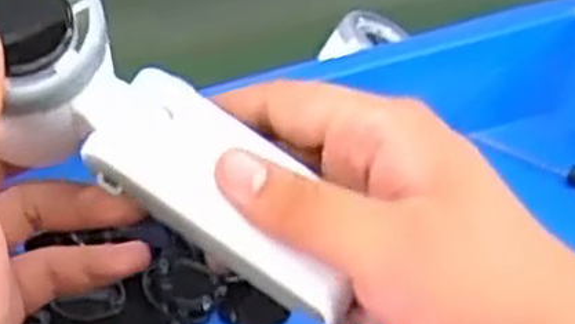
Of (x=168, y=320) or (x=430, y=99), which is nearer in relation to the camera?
(x=168, y=320)

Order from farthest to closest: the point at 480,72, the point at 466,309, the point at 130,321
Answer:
the point at 480,72
the point at 130,321
the point at 466,309

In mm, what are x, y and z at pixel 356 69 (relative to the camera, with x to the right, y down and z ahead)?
(44, -60, 684)

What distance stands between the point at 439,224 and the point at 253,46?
29.18 inches

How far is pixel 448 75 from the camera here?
0.68 meters

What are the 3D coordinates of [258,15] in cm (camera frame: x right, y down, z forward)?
(-3.0, -14.6, 102.9)

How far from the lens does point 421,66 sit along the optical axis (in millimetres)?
680

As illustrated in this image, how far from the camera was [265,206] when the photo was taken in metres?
0.33

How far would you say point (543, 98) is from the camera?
65.8 cm

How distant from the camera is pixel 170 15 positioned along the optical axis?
98.2 centimetres

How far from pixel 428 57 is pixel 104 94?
0.37 m

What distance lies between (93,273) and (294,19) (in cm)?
70.7

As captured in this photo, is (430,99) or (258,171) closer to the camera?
(258,171)

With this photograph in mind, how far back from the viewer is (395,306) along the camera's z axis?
1.030 feet

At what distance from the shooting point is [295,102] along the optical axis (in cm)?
35.3

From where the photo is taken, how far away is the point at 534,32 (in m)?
0.66

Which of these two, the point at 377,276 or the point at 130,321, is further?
the point at 130,321

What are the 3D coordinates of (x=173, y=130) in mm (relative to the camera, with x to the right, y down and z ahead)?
(-39, -11, 345)

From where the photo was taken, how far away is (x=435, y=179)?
1.053ft

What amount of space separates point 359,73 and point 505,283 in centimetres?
38.3

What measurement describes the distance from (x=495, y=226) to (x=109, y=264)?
5.32 inches

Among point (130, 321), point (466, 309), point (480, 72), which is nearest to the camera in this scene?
point (466, 309)

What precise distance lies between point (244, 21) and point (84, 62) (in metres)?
0.70
